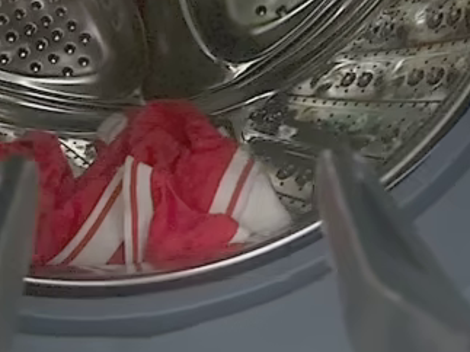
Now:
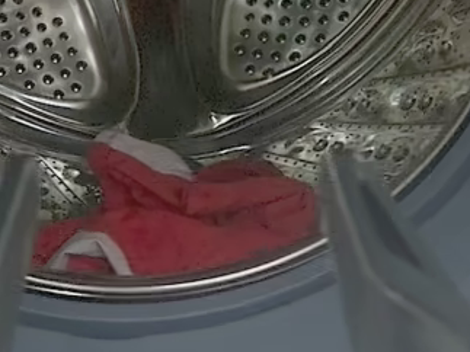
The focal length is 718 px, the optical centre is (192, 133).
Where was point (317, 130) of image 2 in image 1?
[342, 63]
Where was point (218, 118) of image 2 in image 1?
[237, 67]
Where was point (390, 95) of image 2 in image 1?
[415, 13]
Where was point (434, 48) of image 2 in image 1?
out of view
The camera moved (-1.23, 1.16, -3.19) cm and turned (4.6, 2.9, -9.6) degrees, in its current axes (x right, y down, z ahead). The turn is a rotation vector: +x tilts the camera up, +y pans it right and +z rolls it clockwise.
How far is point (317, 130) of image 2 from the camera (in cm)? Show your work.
Match in image 1: (342, 63)
Lens distortion: small
Corrected for the turn = (342, 63) rotated by (-4.6, -2.9, 9.6) degrees = (309, 144)
Disparity in y = 144 - 130 = 14 px
Pixels from centre = 144 - 133 = 11 px
Depth = (focal length · move down - pixels from centre · move ahead) / disparity = (718 · 1.16 - 11 · (-3.19)) / 14 = (832.88 - (-35.09)) / 14 = 867.97 / 14 = 62.0 cm
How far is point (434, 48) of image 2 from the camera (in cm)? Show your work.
Match in image 1: out of view, so can't triangulate
Estimated depth ≈ 56.0 cm
